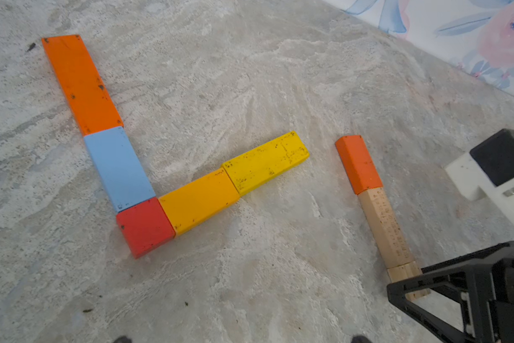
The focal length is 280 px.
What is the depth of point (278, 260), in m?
0.239
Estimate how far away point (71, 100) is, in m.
0.211
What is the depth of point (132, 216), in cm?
19.5
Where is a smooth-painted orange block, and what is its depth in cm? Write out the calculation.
Position in the image: (94, 110)
Opposite edges: (63, 91), (98, 74)
Span in pixels = √((98 − 63)² + (91 − 74)²) = 39 px
True span ≈ 2.9 cm
Distance from the camera = focal length × true span / span in pixels = 280 × 2.9 / 39 = 20.8 cm
